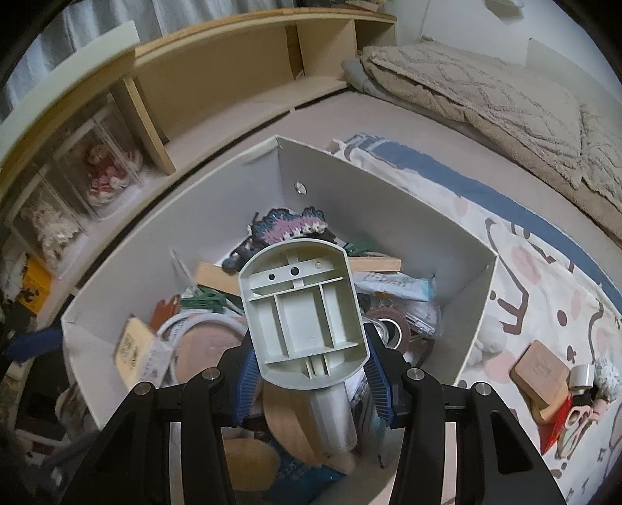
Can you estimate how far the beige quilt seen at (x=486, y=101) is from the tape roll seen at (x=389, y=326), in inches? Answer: 25.8 in.
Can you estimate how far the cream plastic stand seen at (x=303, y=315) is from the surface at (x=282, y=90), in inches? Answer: 32.0 in.
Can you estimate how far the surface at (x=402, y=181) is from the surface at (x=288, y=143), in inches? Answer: 7.1 in.
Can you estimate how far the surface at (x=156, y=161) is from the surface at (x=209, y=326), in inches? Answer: 17.2 in.
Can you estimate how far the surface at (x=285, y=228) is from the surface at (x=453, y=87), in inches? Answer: 24.6 in.
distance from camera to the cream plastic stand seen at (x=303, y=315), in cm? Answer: 9.8 cm.
